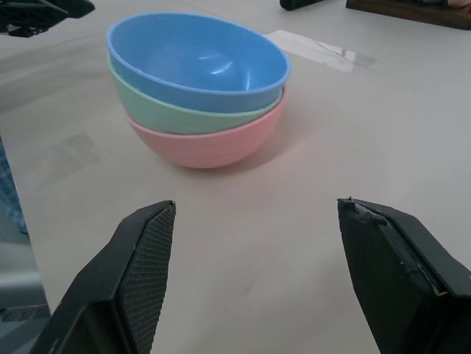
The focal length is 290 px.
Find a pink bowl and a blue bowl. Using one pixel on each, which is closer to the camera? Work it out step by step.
Pink bowl: pixel (210, 151), depth ≈ 20.2 cm
Blue bowl: pixel (195, 59), depth ≈ 26.3 cm
Comparison: 20.2 < 26.3
Answer: pink bowl
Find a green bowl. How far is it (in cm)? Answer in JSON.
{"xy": [188, 114], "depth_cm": 17.9}
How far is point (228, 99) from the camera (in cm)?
17.6
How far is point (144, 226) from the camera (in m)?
0.08
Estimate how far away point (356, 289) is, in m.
0.08
